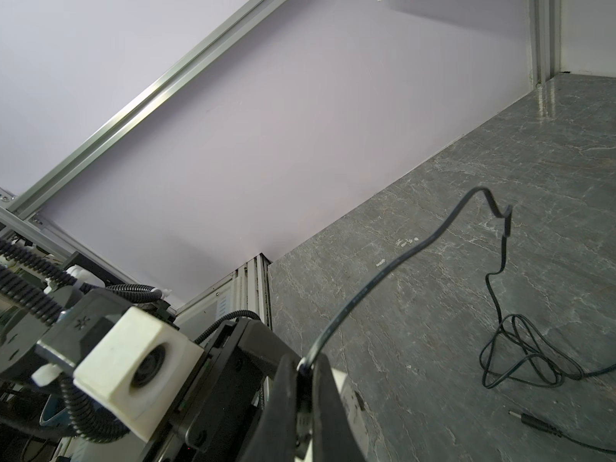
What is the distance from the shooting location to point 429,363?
318mm

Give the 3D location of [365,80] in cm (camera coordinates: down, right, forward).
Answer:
(-27.5, 11.2, 49.9)

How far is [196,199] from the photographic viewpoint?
1.822ft

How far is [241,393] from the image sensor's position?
0.180m

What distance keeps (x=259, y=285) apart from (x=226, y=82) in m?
0.389

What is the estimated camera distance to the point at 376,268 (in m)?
0.446

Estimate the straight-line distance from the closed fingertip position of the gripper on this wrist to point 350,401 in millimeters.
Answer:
40

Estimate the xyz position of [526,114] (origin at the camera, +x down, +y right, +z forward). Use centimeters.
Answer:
(-20.2, 40.3, 48.4)

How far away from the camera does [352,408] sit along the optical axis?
0.122 metres

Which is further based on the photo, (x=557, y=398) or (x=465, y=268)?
(x=465, y=268)

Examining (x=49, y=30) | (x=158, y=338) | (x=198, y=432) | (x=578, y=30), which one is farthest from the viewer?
(x=578, y=30)

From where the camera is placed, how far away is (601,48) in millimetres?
449

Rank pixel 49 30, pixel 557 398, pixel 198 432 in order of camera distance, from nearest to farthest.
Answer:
pixel 198 432, pixel 557 398, pixel 49 30

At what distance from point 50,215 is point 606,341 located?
85.5cm

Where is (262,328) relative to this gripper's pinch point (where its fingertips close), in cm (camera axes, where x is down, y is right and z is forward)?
(1.5, -2.8, 8.3)

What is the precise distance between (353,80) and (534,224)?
0.368 meters

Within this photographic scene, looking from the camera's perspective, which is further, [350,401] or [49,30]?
[49,30]

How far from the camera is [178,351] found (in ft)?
0.422

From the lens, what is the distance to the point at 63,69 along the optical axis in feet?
1.277

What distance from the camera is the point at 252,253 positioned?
2.171 ft

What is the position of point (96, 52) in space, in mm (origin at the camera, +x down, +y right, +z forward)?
(-261, -331, 386)

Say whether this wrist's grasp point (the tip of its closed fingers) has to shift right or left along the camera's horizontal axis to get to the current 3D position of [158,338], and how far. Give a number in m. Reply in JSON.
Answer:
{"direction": "left", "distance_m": 0.061}

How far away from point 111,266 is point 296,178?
0.476m

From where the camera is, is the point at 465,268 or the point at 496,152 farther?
the point at 496,152

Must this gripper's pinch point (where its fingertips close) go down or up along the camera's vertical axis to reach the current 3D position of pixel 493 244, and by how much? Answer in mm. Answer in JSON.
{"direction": "up", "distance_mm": 30}

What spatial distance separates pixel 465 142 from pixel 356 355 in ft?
1.446

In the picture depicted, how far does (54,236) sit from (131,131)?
0.274 meters
